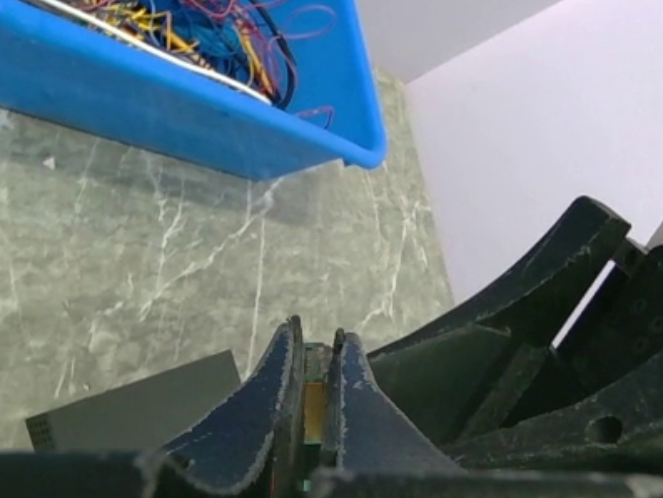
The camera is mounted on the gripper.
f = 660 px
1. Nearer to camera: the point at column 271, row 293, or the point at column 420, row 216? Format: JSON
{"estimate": "point at column 271, row 293"}
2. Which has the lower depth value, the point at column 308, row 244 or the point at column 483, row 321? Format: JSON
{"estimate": "point at column 483, row 321"}
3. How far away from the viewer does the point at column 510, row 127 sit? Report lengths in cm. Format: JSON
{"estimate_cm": 92.8}
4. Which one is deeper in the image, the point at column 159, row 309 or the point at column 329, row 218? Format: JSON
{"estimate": "point at column 329, row 218"}
